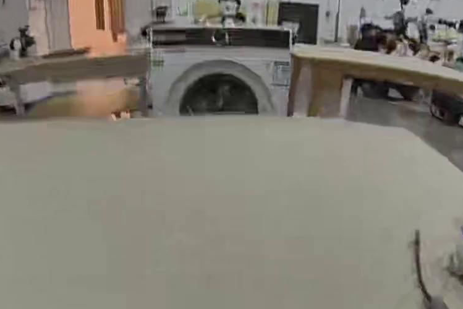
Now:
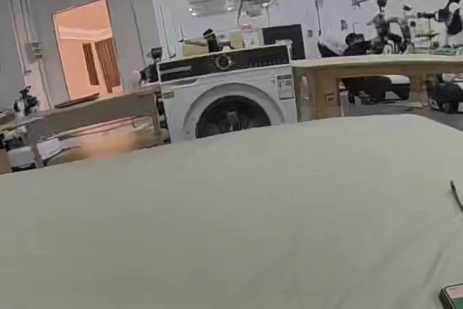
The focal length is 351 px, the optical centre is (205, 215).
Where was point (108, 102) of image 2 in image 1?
[97, 59]
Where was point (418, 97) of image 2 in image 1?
[421, 100]
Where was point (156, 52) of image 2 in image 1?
[161, 10]
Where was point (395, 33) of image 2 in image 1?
[411, 34]
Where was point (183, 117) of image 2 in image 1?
[169, 88]
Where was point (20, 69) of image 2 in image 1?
[25, 5]
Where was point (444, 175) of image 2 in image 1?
[413, 220]
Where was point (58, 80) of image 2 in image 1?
[61, 22]
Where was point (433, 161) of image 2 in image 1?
[409, 196]
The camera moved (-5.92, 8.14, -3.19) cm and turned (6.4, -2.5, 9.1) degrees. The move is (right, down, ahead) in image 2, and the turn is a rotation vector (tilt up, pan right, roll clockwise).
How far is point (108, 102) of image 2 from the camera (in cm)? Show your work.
Same point in image 1: (97, 59)
Lens distortion: too large to triangulate
Estimated depth ≈ 159.3 cm
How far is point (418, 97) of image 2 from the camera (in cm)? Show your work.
Same point in image 1: (421, 100)
Lens distortion: too large to triangulate
Estimated depth ≈ 411.3 cm
